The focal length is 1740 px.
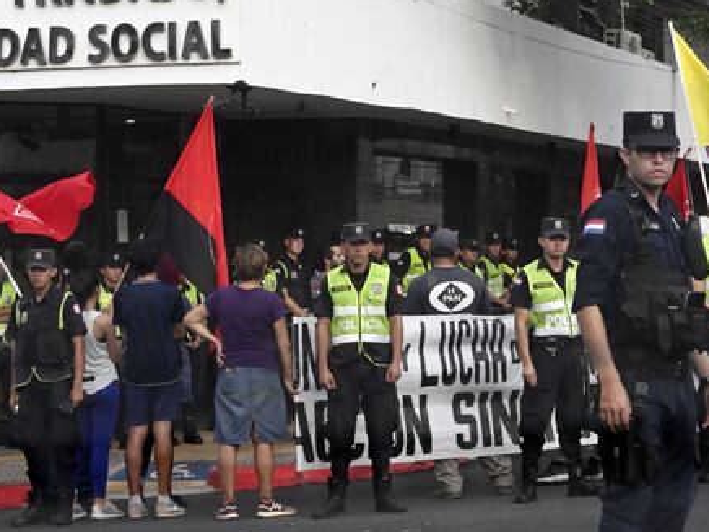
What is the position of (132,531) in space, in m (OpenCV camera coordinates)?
(-1.40, 1.67, 11.06)

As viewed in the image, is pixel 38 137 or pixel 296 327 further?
pixel 38 137

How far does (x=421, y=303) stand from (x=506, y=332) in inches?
33.0

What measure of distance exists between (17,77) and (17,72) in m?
0.04

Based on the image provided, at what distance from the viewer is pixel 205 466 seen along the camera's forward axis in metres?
14.5

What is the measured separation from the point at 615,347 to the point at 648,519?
2.27ft

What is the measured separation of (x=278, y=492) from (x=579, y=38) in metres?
10.9

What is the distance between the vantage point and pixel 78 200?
13.3m

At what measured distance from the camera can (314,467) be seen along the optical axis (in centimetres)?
1184

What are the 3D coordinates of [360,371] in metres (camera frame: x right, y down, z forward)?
(0.04, 0.70, 11.57)

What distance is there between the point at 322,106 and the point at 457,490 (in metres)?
6.42

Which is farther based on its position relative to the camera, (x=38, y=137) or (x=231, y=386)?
(x=38, y=137)

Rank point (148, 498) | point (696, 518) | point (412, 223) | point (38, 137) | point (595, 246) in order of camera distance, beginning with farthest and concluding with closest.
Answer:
point (412, 223), point (38, 137), point (148, 498), point (696, 518), point (595, 246)

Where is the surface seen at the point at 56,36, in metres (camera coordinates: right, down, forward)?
(-2.58, -1.98, 15.07)

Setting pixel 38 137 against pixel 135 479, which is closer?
pixel 135 479

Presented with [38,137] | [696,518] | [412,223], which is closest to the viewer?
[696,518]

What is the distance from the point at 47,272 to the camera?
1147cm

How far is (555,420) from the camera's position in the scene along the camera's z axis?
1257 cm

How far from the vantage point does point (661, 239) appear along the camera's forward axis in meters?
6.96

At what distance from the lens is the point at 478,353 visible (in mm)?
12636

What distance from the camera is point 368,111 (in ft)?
59.5

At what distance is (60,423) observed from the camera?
447 inches

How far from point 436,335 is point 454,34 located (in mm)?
6957
